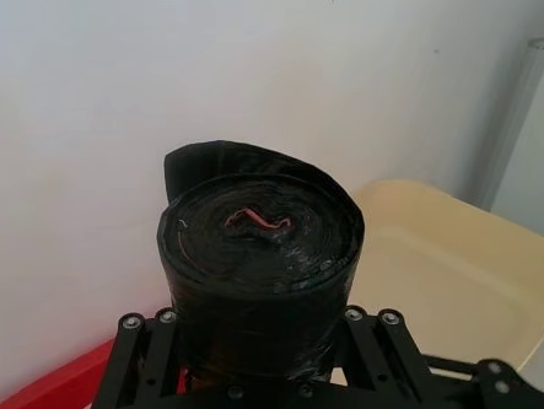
Operator: Calculate the distance from the point at (58, 297) to the point at (411, 317). I need it in inches. Reply in plain English.
Robot: Roughly 15.6in in a straight line.
Operator: Verify: the point at (411, 317) has smaller depth from the camera than the point at (42, 6). Answer yes or no.
Robot: no
Operator: Is the point at (58, 297) nearer the camera than the point at (383, 218), or is it the reverse? Reply in plain English.
Robot: The point at (58, 297) is nearer the lens.
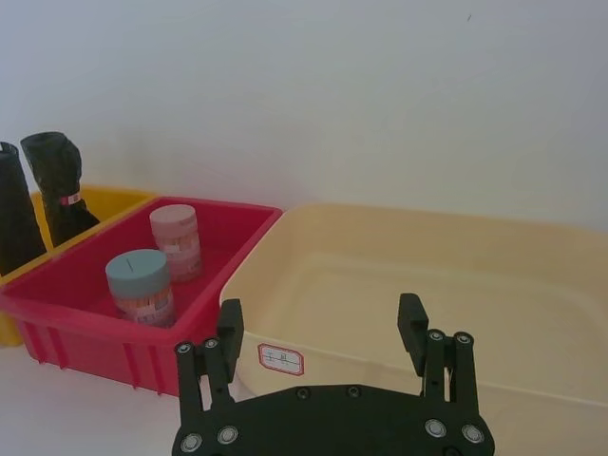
Operator: Calculate the distance from the point at (491, 101) to the point at (39, 346). I need it in inches. Reply in plain English.
Robot: Roughly 18.6in in a straight line.
Operator: Verify: the point at (75, 282) has smaller depth from the camera than the point at (39, 346). Answer yes or no.
Robot: no
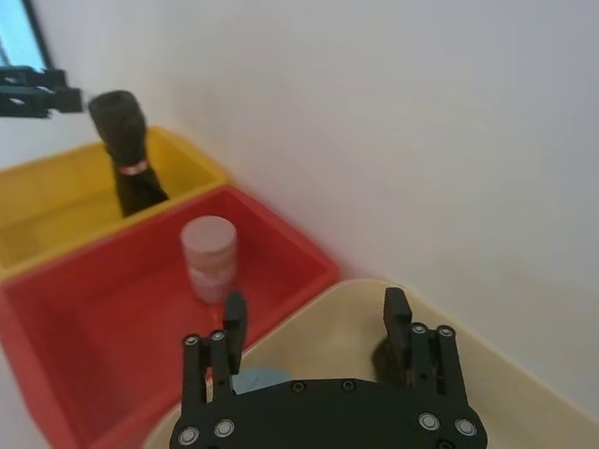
Operator: Calculate the distance from the point at (519, 124) to the point at (17, 261). I need it in inches. Reply in plain English.
Robot: Roughly 19.1in in a straight line.
Operator: Verify: the point at (205, 71) has smaller depth from the camera than the point at (519, 124). Answer yes or no.
Robot: no
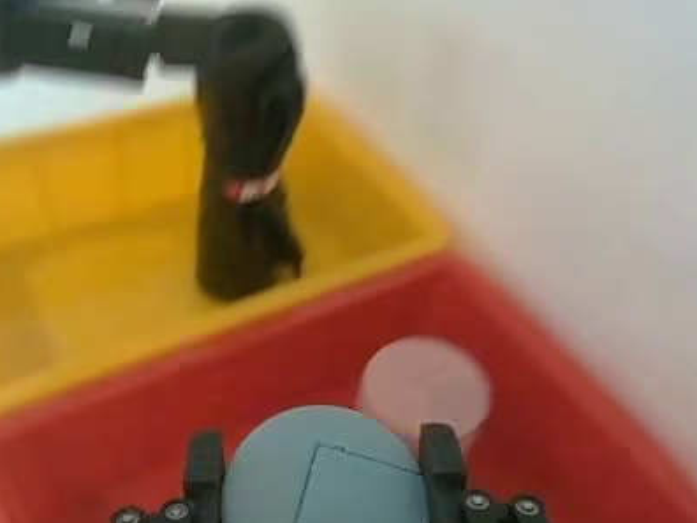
Operator: Calculate the distance from the point at (210, 442) to the point at (80, 213). I need it in inches. Reply in plain English.
Robot: Roughly 11.2in in a straight line.
Operator: Verify: the point at (80, 213) has smaller depth from the camera than the point at (655, 404). Answer yes or no.
Robot: no
